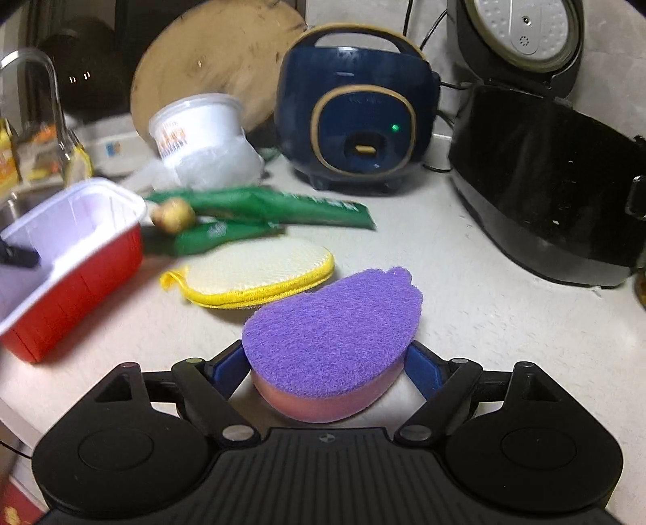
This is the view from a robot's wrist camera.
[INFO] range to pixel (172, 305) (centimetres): 20.4
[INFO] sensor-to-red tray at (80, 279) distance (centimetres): 15.9
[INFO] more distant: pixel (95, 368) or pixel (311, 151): pixel (311, 151)
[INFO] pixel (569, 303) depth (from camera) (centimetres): 22.3
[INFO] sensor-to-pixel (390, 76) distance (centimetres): 26.7
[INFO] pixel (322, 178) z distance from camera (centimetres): 36.3
